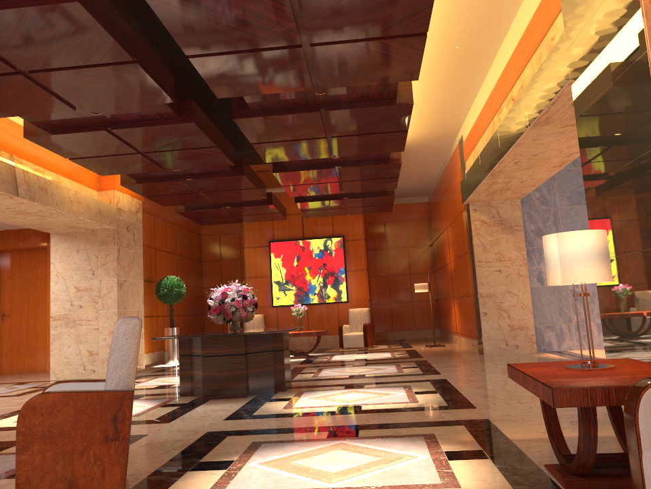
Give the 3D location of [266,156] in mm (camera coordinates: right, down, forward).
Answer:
(-890, -1321, 8921)

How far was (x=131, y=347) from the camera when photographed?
3.31 m

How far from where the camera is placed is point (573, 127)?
6.46 m

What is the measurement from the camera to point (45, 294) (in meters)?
13.1

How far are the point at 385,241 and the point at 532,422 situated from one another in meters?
13.3

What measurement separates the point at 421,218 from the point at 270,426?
13413 mm

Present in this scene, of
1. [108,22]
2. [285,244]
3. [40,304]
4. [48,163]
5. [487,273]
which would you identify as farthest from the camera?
[285,244]

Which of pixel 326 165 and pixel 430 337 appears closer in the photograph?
pixel 326 165

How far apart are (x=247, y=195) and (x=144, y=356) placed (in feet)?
13.1

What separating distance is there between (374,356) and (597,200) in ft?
25.1

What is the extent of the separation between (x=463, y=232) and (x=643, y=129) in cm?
773

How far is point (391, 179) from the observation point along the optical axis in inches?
438

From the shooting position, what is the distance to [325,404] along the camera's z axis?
6.12 metres

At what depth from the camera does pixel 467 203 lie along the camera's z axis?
11006 millimetres

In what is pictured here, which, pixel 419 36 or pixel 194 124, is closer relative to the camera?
pixel 419 36

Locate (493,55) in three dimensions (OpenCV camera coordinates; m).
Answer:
(2.25, -2.53, 7.93)

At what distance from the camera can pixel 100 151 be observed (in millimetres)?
8140

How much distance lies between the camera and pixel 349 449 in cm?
407

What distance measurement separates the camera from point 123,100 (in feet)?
20.8

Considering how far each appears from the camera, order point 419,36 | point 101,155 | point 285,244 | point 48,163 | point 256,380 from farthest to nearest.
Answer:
point 285,244
point 48,163
point 101,155
point 256,380
point 419,36

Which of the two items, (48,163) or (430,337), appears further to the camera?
(430,337)

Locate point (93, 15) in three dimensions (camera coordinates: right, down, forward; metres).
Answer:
(-1.80, -1.78, 4.57)

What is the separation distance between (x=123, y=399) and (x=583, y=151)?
3897 mm
